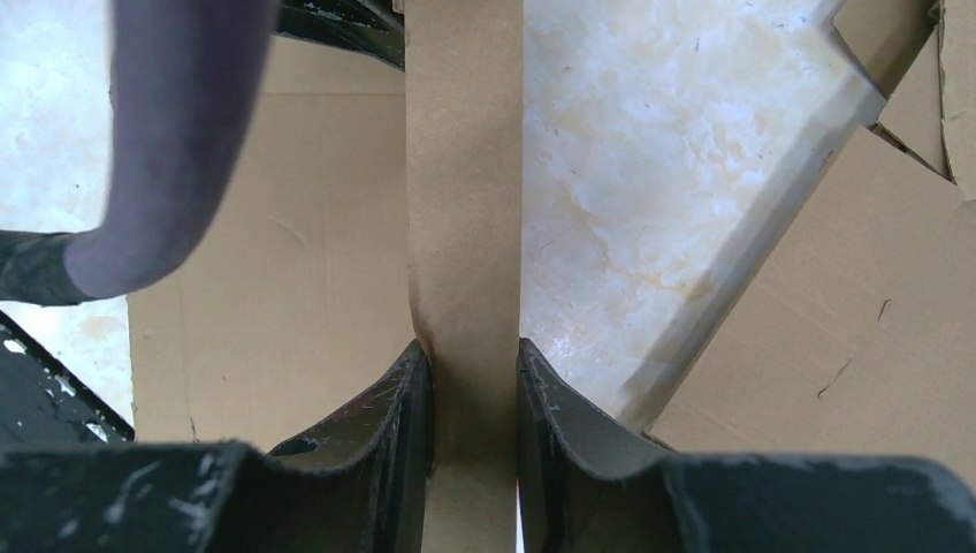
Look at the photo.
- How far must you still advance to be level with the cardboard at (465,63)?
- 3.6 cm
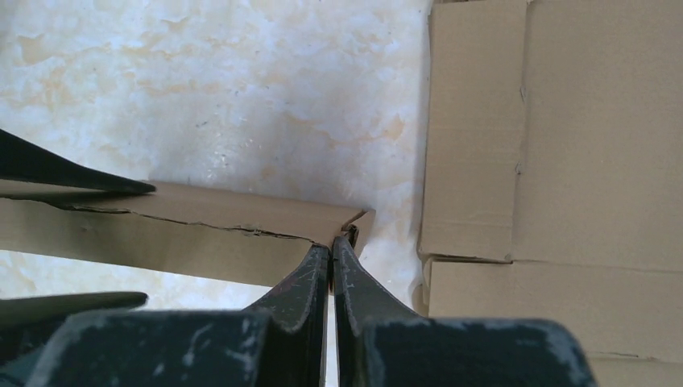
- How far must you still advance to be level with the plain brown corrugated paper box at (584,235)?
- 5.1 cm
